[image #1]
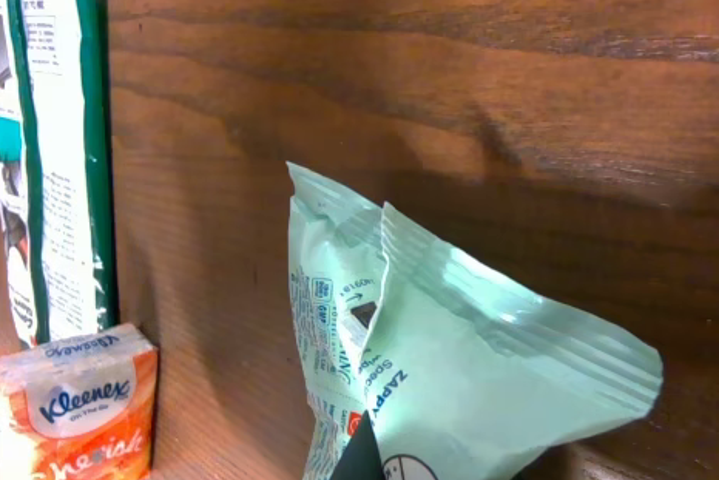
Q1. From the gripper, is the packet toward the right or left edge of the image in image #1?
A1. left

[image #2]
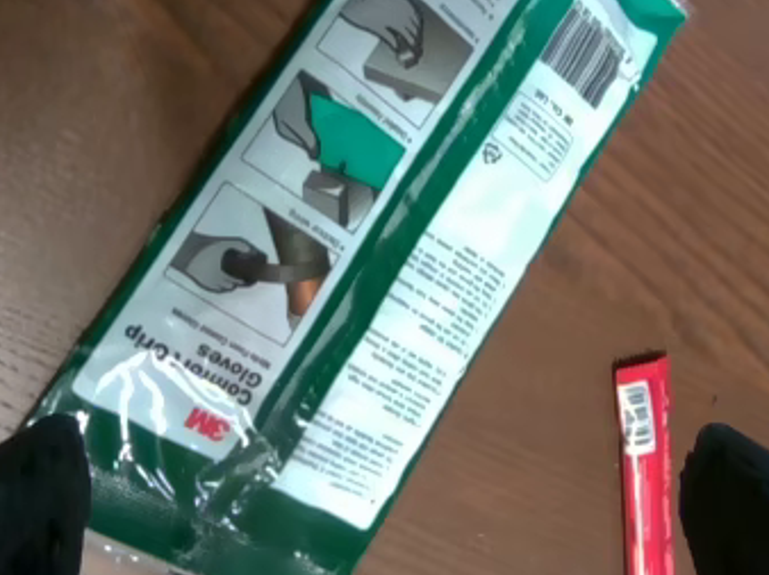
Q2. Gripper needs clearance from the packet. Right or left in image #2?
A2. right

